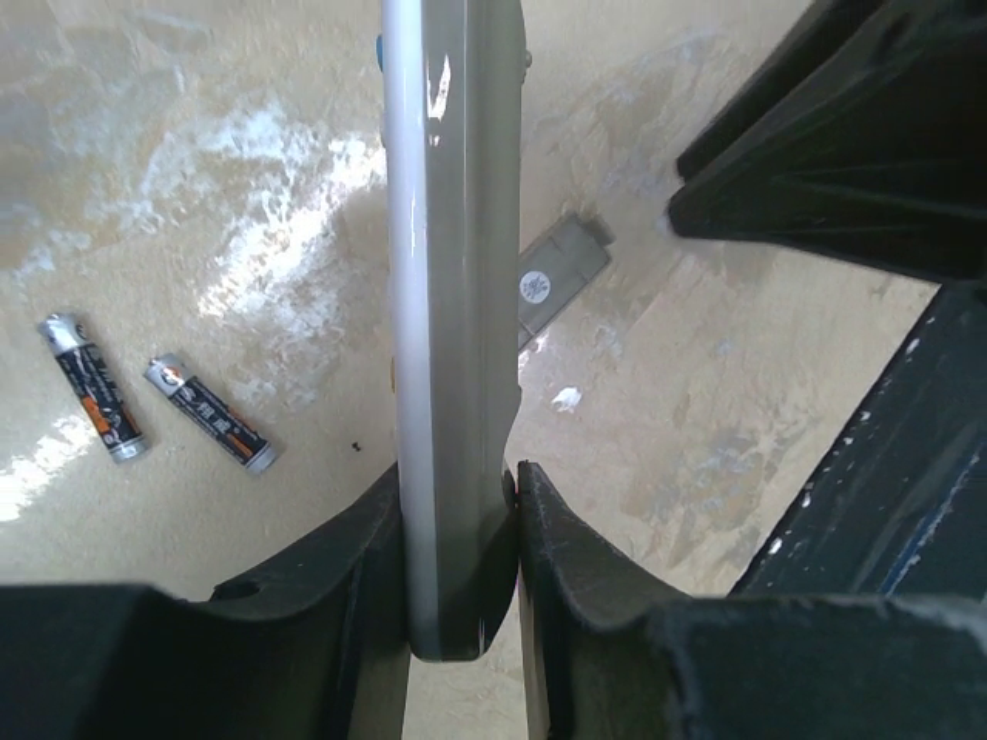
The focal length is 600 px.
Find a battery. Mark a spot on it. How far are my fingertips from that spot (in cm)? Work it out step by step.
Where the fingertips would meet: pixel (470, 474), depth ≈ 14.8 cm
Battery: pixel (80, 361), depth ≈ 15.9 cm
Forward = object depth - fingertip depth = 15.9 - 14.8 = 1.1 cm
Right of the fingertips ≈ -10.5 cm
Down from the fingertips ≈ -2.8 cm
Distance = sqrt(forward^2 + right^2 + down^2) = sqrt(1.1^2 + (-10.5)^2 + (-2.8)^2) = 10.9 cm
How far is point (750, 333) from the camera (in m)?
0.244
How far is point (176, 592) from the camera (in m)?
0.175
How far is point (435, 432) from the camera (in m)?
0.099
